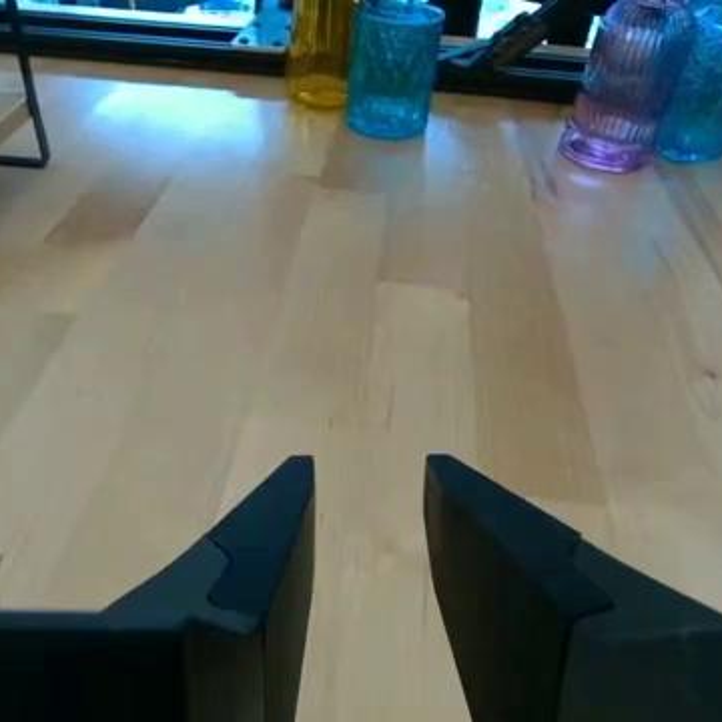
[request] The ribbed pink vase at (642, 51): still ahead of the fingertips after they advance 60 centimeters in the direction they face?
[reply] no
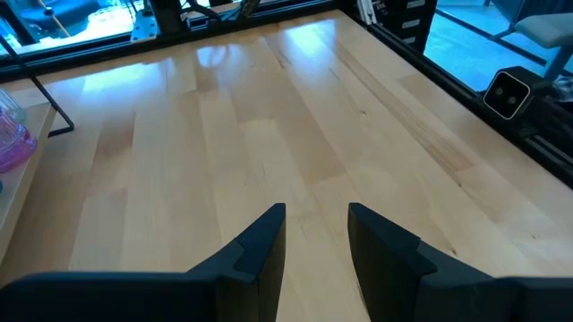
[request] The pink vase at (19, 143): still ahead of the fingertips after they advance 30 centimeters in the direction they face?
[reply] no
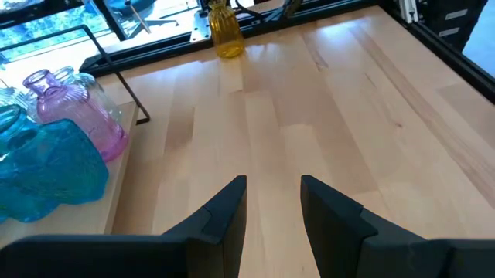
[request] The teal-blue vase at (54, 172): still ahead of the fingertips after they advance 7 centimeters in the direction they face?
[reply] yes
